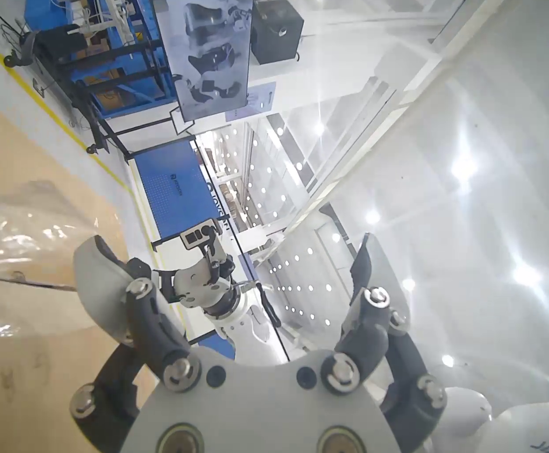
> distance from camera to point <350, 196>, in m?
About 5.615 meters.
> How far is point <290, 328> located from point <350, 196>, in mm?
Roughly 4583 millimeters.
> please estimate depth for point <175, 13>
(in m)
1.452 meters or so.
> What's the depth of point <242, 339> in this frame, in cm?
I'd say 36.2 centimeters.
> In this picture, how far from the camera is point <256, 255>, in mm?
Close to 7153 millimeters.
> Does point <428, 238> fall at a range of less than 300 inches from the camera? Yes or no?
Yes
